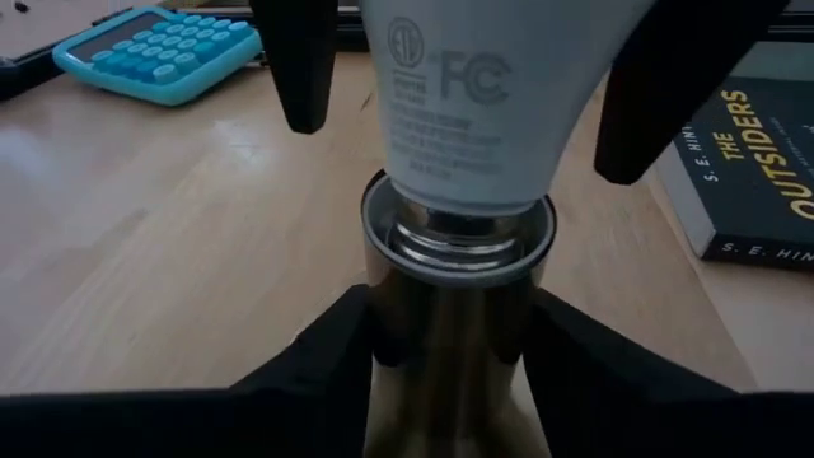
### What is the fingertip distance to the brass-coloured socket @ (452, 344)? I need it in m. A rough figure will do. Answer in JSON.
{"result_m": 0.02}

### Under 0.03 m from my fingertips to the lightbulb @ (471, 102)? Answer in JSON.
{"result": false}

